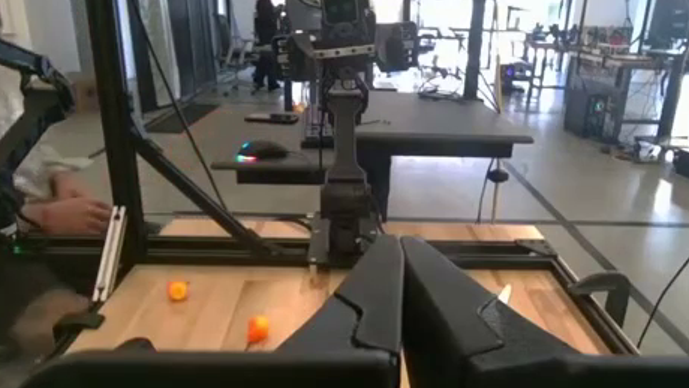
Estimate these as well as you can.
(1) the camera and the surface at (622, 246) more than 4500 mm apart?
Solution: No.
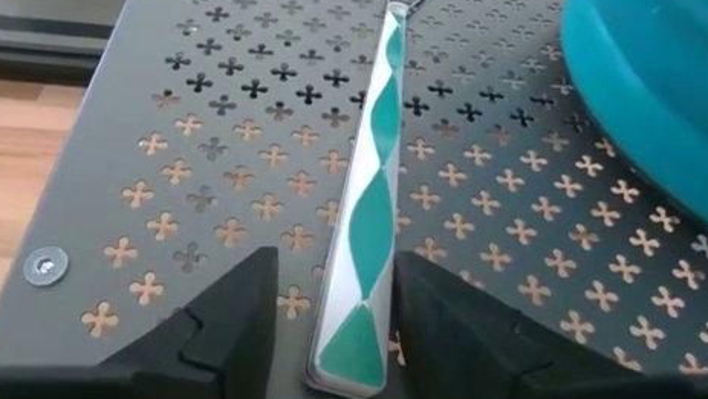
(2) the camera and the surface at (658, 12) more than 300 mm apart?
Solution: No.
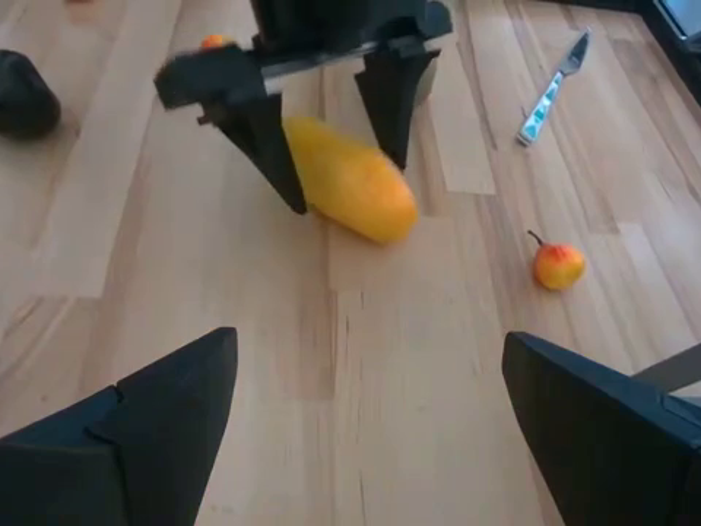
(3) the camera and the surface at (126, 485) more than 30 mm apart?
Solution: Yes.
